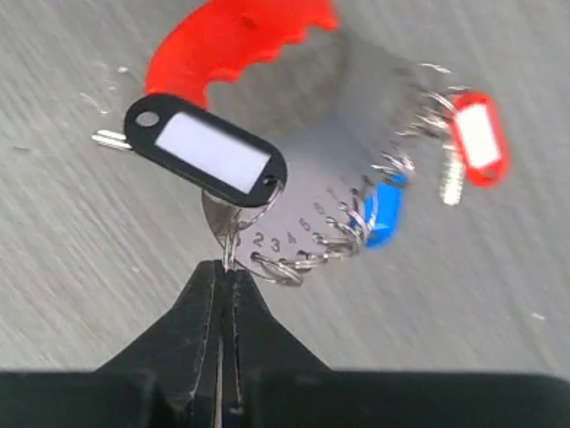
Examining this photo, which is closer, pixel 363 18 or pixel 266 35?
pixel 266 35

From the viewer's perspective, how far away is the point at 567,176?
29.2 centimetres

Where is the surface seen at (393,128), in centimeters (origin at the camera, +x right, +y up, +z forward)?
(4.9, 4.0, 26.7)

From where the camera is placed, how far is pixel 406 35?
257 millimetres

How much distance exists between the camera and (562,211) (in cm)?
29.8

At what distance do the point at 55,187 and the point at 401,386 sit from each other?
0.238m

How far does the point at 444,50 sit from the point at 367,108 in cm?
4.3

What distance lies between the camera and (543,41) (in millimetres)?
270

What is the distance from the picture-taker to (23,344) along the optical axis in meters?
0.263

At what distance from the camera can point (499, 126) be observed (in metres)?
0.277

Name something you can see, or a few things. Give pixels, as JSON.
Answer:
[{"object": "keyring", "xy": [218, 28]}]

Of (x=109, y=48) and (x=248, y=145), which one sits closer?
(x=248, y=145)

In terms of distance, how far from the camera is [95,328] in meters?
0.268

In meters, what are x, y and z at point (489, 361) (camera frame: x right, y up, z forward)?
(0.109, -0.079, 0.316)

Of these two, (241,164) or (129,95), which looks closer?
(241,164)

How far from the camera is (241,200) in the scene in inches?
5.97

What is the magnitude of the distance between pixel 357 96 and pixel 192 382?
8.15 inches

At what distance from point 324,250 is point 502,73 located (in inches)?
5.51
